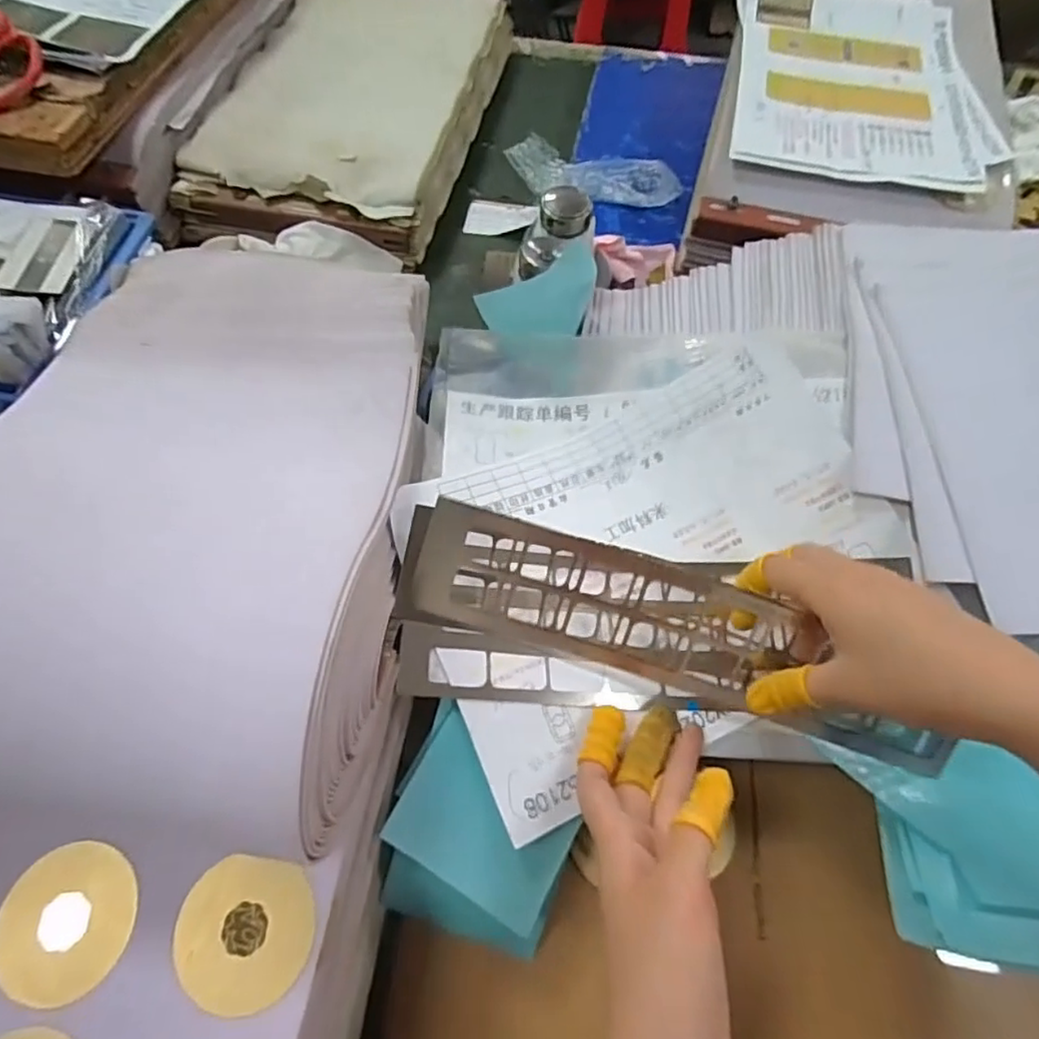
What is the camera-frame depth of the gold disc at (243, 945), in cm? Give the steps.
Edge pixels: (239, 853), (239, 1018)
Actual size across the view ≈ 7.3 cm
Size in pixels = 1018 − 853 = 165 px
Focal length ≈ 640 px
Distance = focal length × actual size / size in pixels = 640 × 7.3 / 165 = 28.3 cm
